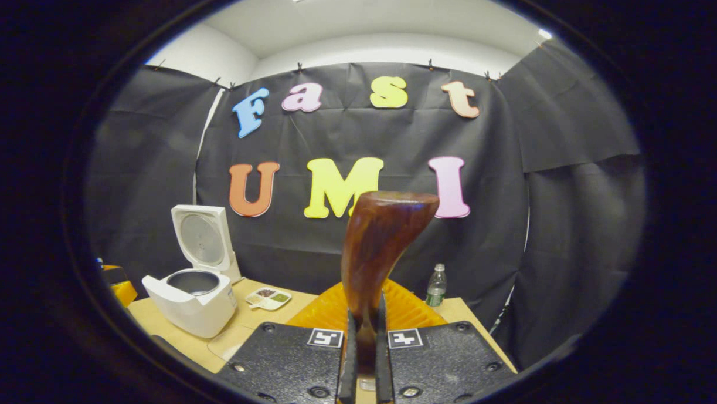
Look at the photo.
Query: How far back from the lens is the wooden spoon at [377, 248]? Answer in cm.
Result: Approx. 7.2 centimeters
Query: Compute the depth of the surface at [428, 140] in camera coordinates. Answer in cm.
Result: Approx. 79.2 centimeters
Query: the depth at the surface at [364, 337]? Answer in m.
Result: Approx. 0.072 meters
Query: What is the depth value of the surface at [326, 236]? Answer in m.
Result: Approx. 0.808 meters
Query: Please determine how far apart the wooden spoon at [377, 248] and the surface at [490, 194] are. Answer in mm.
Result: Approx. 875 millimeters
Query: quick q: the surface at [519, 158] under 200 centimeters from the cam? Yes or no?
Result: Yes
